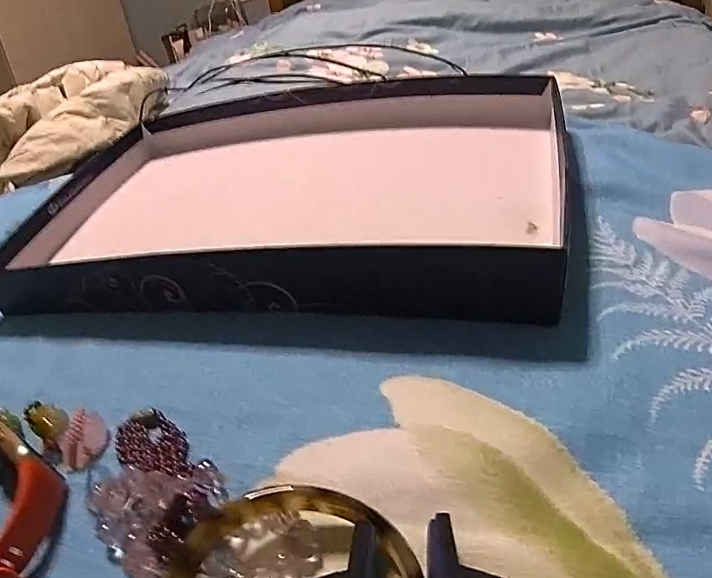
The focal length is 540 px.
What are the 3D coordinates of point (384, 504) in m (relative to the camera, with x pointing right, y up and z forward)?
(0.007, -0.056, 0.131)

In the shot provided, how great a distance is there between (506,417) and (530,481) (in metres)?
0.023

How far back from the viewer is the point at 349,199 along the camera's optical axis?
26.6cm

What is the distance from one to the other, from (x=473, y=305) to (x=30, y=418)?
16.7 centimetres

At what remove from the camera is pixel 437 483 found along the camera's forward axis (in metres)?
0.132

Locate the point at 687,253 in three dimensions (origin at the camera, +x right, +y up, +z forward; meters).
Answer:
(0.137, 0.022, 0.195)

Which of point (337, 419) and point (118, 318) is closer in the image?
point (337, 419)

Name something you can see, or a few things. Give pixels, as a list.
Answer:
- amber bangle (221,543)

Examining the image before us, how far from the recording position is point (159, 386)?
0.188 m

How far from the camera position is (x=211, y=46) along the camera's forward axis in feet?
5.217

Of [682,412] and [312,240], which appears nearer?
[682,412]

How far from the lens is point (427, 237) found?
22.8 cm

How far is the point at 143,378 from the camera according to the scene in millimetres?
193

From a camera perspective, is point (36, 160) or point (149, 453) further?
point (36, 160)

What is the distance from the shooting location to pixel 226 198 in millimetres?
300

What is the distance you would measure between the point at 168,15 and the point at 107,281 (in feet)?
9.571

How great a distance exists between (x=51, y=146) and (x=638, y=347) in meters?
0.917

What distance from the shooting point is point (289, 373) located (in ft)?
0.586
